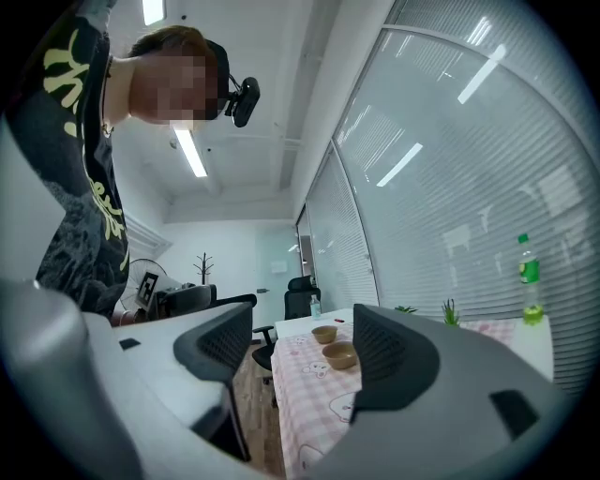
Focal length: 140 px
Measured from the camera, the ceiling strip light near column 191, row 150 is 150.7 centimeters away.
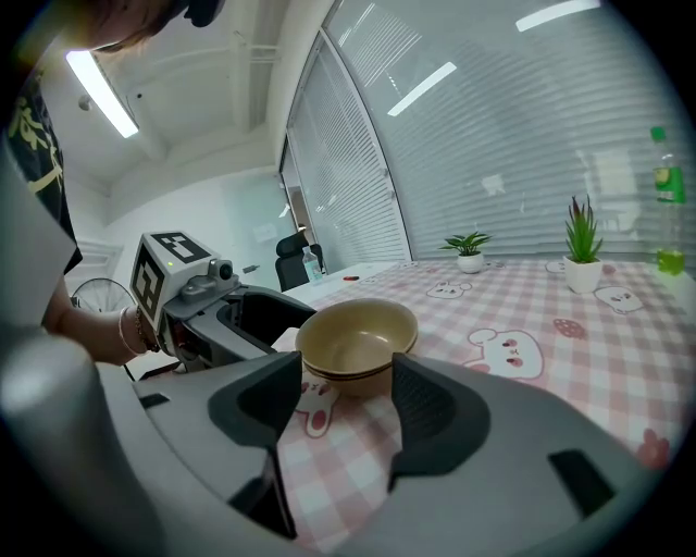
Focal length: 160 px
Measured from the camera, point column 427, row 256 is 59.6 centimeters away.
